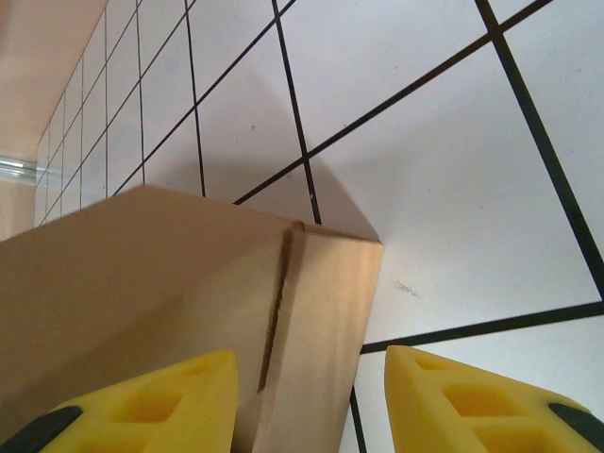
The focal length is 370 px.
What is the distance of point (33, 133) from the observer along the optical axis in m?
0.735

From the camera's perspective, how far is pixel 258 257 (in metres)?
0.124

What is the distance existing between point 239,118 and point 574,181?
19.3 centimetres

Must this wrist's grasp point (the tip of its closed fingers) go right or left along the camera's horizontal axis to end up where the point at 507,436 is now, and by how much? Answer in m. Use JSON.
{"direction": "right", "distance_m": 0.030}

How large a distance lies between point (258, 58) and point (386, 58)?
10.3cm

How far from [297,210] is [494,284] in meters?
0.103

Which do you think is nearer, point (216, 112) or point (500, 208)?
point (500, 208)

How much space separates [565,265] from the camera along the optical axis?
4.44 inches

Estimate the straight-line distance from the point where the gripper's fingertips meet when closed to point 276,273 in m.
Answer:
0.042

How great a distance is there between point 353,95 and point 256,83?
0.085 meters

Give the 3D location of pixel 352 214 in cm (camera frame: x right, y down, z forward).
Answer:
(2.3, -0.7, 17.3)

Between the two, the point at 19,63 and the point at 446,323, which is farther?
the point at 19,63

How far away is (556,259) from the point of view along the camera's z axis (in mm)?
114

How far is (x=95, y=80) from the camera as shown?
1.667 feet

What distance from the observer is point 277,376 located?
132mm

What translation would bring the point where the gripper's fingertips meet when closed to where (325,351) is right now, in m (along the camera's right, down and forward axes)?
(0.007, 0.013, 0.053)

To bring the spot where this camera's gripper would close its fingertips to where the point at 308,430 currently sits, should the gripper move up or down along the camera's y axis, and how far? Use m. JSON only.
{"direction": "down", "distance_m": 0.046}

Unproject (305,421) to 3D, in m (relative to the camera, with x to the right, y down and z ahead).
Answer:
(0.001, 0.075, 0.147)

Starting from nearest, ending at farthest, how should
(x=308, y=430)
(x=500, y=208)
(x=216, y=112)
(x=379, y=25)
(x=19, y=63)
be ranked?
(x=500, y=208) < (x=308, y=430) < (x=379, y=25) < (x=216, y=112) < (x=19, y=63)

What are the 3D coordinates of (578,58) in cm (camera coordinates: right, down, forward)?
(8.7, -5.4, 11.6)

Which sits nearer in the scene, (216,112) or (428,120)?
(428,120)

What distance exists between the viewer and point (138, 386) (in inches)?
2.82

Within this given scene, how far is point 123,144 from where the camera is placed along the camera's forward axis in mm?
403

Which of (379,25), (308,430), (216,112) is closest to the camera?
(308,430)

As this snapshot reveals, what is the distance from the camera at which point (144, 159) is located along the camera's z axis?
35.6cm

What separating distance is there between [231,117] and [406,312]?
0.177 m

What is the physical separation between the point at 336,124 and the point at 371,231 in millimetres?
59
